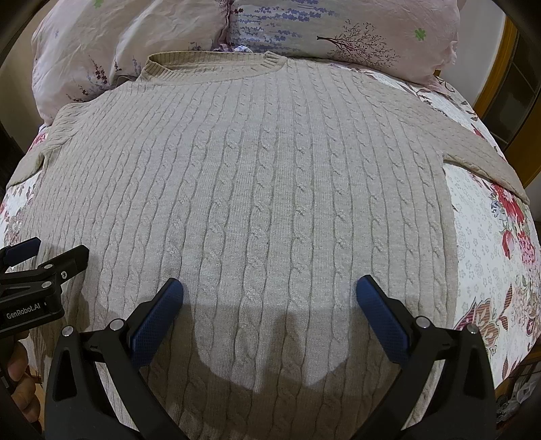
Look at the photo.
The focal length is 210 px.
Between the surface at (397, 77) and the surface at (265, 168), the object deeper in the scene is the surface at (397, 77).
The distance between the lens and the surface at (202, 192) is 134 millimetres.
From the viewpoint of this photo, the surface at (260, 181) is 137 millimetres away.
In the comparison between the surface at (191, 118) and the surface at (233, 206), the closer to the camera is the surface at (233, 206).
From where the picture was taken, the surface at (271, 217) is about 125 millimetres away.
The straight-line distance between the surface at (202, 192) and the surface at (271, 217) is 50 millimetres.
